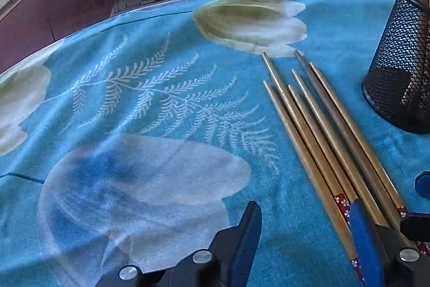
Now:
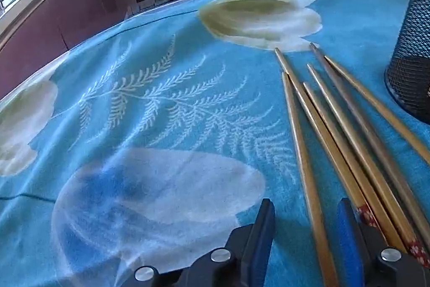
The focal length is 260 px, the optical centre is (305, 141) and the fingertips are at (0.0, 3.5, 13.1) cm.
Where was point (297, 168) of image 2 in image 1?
[280, 160]
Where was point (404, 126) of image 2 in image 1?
[378, 130]
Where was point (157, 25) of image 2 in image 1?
[152, 22]
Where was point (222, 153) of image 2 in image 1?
[211, 144]
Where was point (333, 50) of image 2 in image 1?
[317, 58]
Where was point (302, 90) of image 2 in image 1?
[287, 92]
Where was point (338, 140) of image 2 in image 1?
[319, 139]
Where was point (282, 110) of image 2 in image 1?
[268, 108]
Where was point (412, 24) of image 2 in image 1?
[390, 38]
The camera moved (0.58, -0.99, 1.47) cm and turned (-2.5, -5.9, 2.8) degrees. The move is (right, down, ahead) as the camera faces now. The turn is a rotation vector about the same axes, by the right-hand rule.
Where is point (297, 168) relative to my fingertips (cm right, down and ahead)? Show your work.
Match in image 1: (280, 160)
Lens distortion: small
Without the rotation = (280, 160) rotated by (2.5, 5.9, -2.8) degrees = (308, 149)
Parallax in y = 149 - 168 = -19 px
Pixels from centre = 149 - 141 = 8 px
Depth = (focal length * move down - pixels from centre * move ahead) / parallax = (260 * (-0.99) - 8 * 1.47) / (-19) = (-257.4 - 11.76) / (-19) = -269.16 / (-19) = 14.2 cm
Right of the camera = (x - centre x) * depth / focal length = (297 - 305) * 14.2 / 260 = -0.4 cm
Down from the camera = (y - centre y) * depth / focal length = (168 - 141) * 14.2 / 260 = 1.5 cm
Offset = (right, down, depth) - fingertips = (-0.4, 1.5, 14.2) - (0.0, 3.5, 13.1) = (-0.4, -2.0, 1.1) cm
Between the fingers? no
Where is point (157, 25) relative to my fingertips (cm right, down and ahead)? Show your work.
Match in image 1: (152, 22)
Lens distortion: too large to triangulate
Estimated depth ≈ 20.8 cm
Right of the camera ≈ -14.7 cm
Down from the camera ≈ -11.4 cm
Offset = (right, down, depth) - fingertips = (-14.7, -11.4, 20.8) - (0.0, 3.5, 13.1) = (-14.7, -14.9, 7.7) cm
Between the fingers? no
